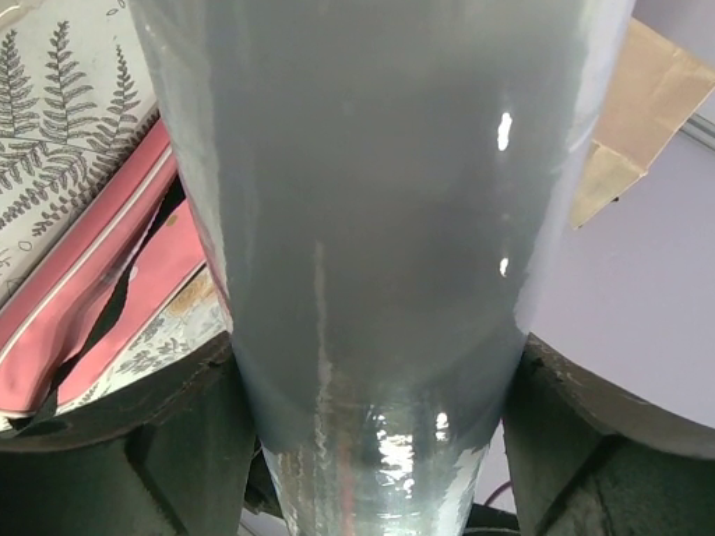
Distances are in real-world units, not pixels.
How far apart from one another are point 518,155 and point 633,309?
0.916m

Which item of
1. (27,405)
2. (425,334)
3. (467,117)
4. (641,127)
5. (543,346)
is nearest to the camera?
(467,117)

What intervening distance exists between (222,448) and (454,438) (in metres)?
0.046

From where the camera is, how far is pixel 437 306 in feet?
0.263

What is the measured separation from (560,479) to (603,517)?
0.057ft

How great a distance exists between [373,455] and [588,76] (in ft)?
0.259

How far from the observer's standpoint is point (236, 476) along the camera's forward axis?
0.120 m

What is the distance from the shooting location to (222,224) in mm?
79

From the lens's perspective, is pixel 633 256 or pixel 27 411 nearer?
pixel 27 411

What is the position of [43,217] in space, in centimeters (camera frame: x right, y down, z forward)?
(-14.8, -2.4, 26.2)

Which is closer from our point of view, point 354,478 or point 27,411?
point 354,478

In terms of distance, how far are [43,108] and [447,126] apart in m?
0.219

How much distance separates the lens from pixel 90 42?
0.223 meters

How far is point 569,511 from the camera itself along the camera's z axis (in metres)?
0.085

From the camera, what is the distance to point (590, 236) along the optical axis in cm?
89.2

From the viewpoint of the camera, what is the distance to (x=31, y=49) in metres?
0.204

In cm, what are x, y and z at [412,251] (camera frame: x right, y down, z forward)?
(0.7, -0.2, 7.2)

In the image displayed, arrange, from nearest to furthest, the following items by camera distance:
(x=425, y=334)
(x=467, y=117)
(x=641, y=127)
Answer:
(x=467, y=117)
(x=425, y=334)
(x=641, y=127)

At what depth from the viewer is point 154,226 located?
296mm

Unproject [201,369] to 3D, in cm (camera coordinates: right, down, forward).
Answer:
(-2.9, 1.9, 10.2)

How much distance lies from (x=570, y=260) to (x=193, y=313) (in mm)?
656

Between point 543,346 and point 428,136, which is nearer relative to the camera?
point 428,136

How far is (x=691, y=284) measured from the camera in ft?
2.794
